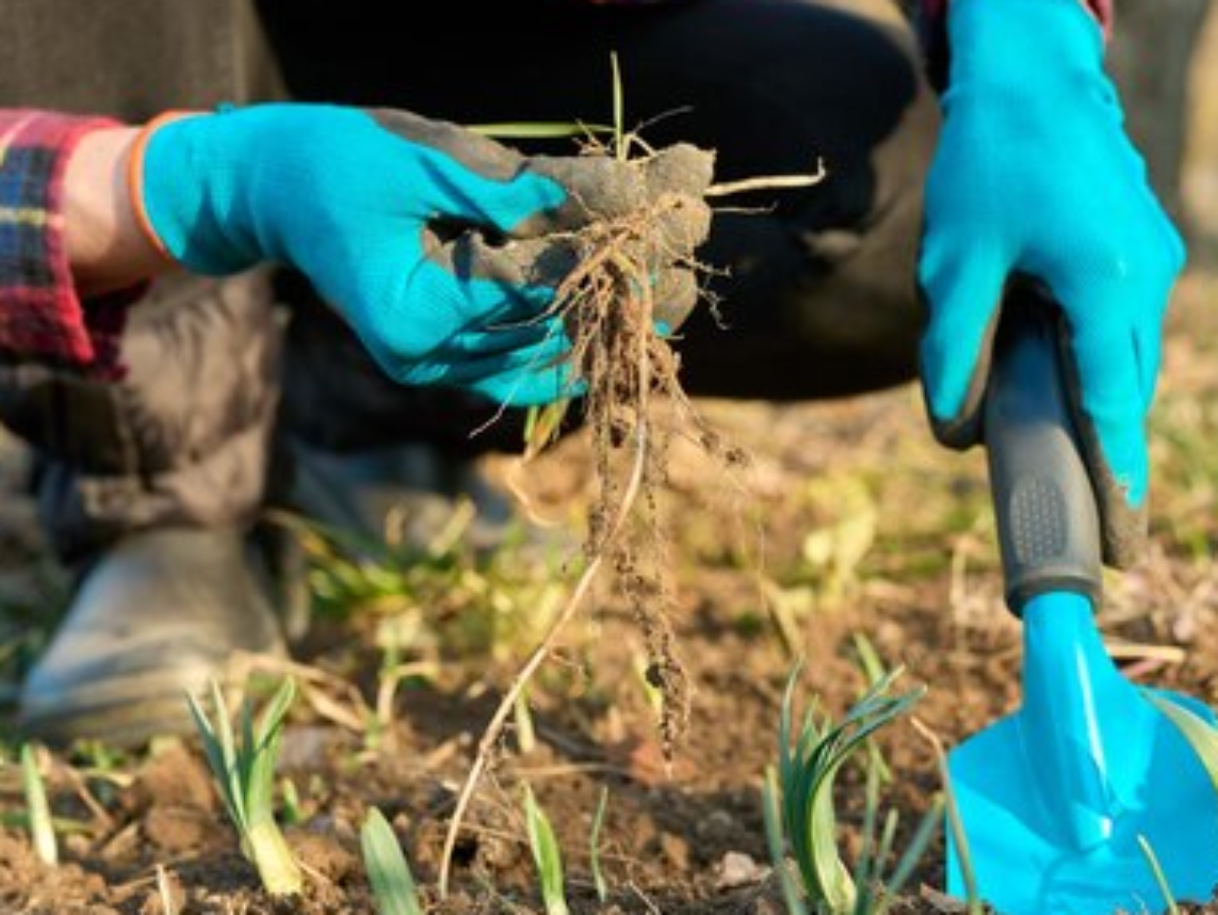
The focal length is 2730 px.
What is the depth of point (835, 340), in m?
1.24
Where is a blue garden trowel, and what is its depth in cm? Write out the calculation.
Location: (1075, 702)
Opposite edges: (1011, 305), (1126, 913)
Size in pixels = sqrt((1126 - 1011)^2 + (913 - 305)^2) = 619 px
Physical size ≈ 21.9 cm
Distance from the camera = focal length * physical size / size in pixels = 2730 * 21.9 / 619 = 96.6 cm
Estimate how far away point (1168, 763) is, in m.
0.97
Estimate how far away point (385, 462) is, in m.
1.41
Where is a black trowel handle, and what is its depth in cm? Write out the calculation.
Location: (1037, 462)
Opposite edges: (1018, 295), (1053, 590)
Size in pixels = sqrt((1053 - 1018)^2 + (590 - 295)^2) = 297 px
Physical size ≈ 10.6 cm
Distance from the camera = focal length * physical size / size in pixels = 2730 * 10.6 / 297 = 97.4 cm
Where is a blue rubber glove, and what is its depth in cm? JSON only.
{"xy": [1046, 231], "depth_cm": 98.8}
